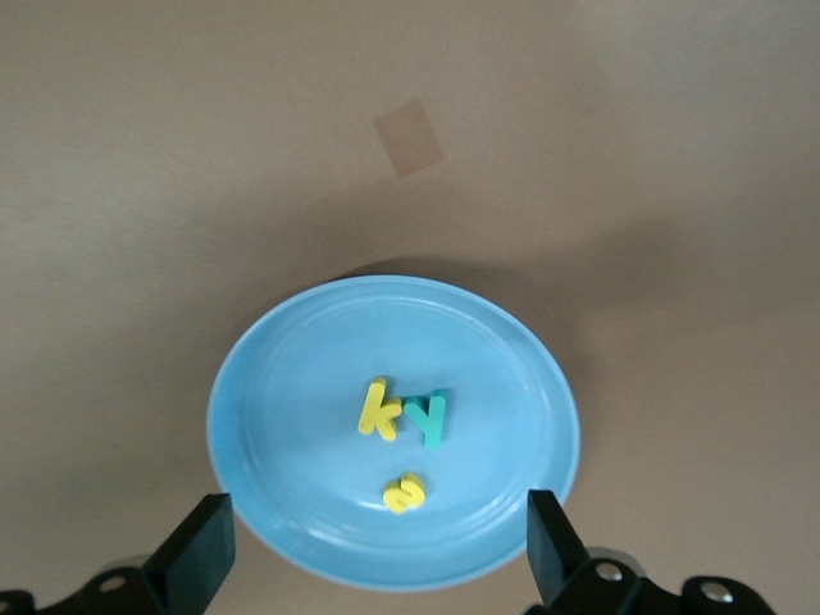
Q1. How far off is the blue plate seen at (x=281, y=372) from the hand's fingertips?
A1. 12cm

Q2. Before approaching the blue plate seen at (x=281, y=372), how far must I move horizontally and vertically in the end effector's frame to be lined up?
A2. left: 6cm, up: 2cm

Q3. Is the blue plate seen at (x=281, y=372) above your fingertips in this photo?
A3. yes

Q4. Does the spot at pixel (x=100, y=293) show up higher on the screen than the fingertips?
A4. yes

